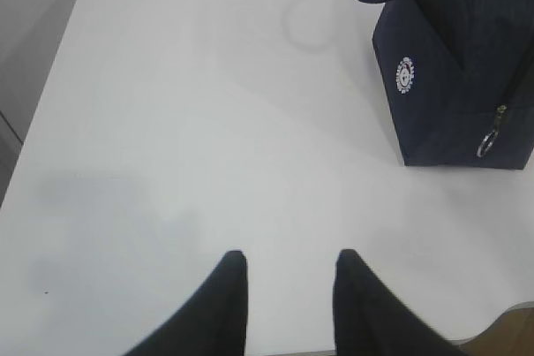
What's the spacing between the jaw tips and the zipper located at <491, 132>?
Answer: 30.1 cm
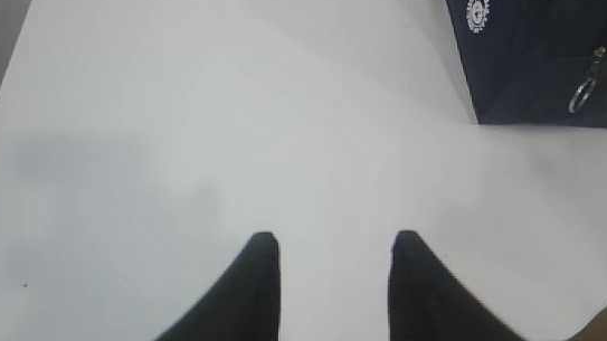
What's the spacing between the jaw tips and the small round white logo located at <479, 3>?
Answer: 34.1 cm
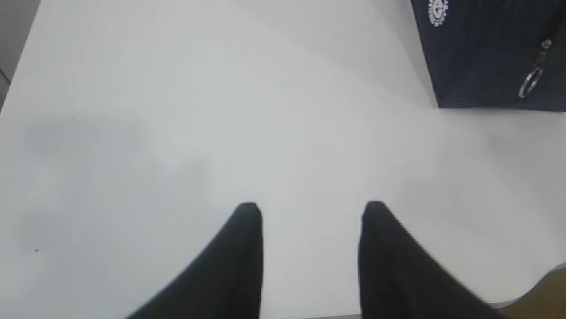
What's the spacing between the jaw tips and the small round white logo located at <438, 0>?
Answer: 34.1 cm
